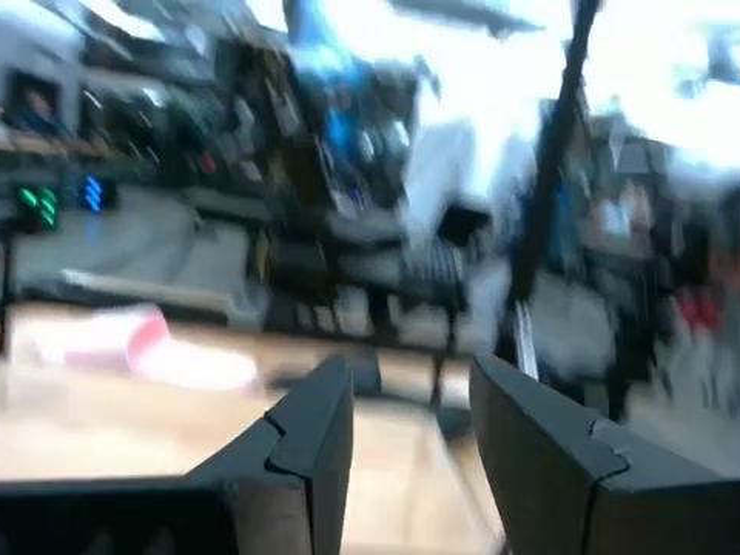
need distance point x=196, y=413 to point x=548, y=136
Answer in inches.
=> approx 24.8 inches
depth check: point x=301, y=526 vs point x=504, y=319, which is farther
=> Point x=504, y=319 is deeper.
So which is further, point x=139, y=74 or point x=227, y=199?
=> It would be point x=139, y=74.
